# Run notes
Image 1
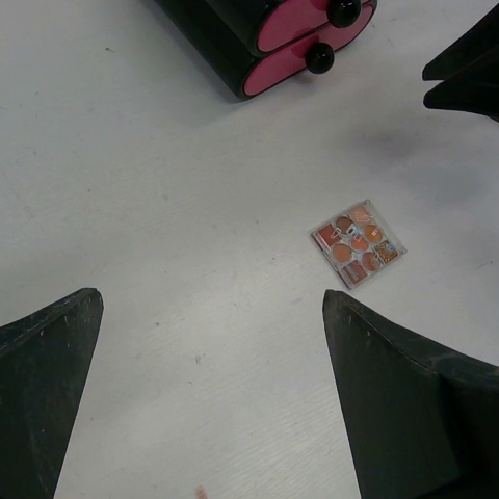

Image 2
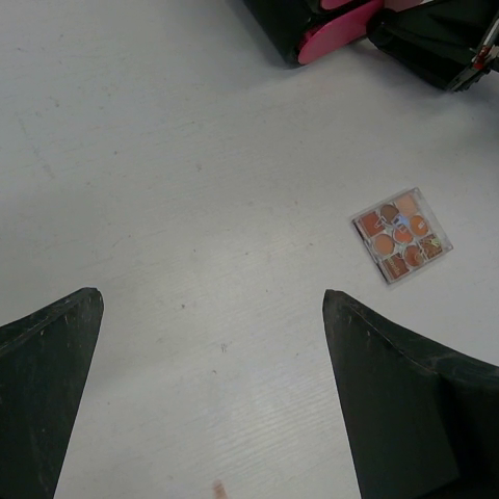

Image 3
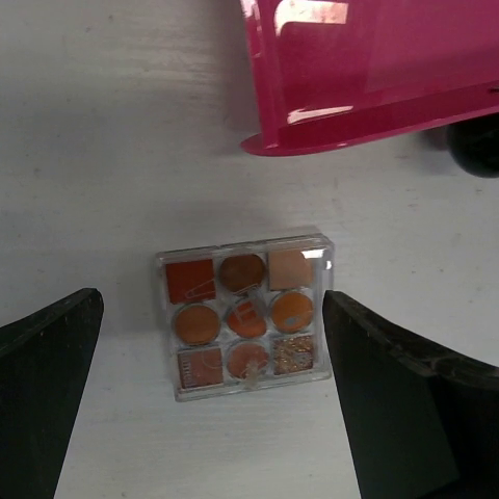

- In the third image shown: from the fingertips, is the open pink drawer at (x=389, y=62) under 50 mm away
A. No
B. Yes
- A. No
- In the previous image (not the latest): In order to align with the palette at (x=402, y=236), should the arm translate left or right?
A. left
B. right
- B. right
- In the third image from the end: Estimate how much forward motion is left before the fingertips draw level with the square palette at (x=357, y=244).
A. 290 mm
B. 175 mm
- B. 175 mm
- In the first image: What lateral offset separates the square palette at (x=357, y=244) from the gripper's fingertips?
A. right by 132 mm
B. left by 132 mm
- A. right by 132 mm
